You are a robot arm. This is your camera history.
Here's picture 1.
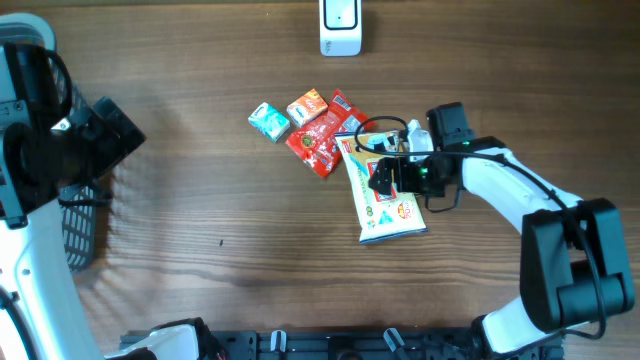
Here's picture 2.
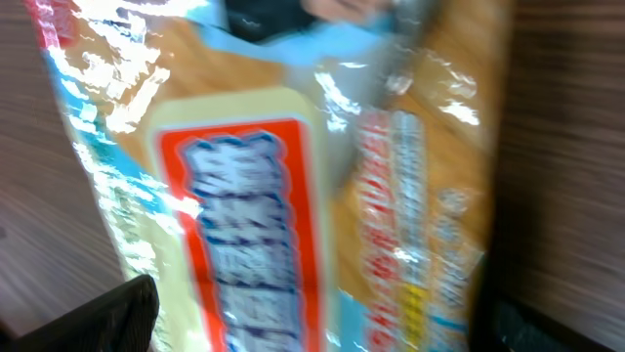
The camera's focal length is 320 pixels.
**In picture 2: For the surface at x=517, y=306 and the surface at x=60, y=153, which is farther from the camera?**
the surface at x=60, y=153

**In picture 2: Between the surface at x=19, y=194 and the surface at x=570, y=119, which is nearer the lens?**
the surface at x=570, y=119

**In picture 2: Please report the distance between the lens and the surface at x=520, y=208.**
8cm

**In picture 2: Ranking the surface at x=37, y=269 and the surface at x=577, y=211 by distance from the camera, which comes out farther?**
the surface at x=37, y=269

